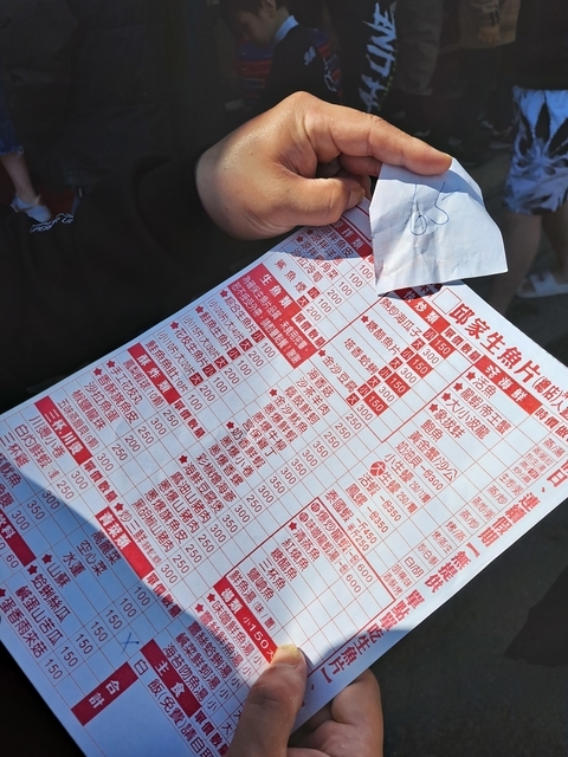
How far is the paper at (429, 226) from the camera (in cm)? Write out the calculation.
Opposite edges: (370, 229), (499, 229)
Physical span ≈ 7.5 cm
Span in the image = 499 − 370 = 129 px
Focal length ≈ 520 px
Depth = focal length × physical span / span in the image = 520 × 7.5 / 129 = 30.2 cm
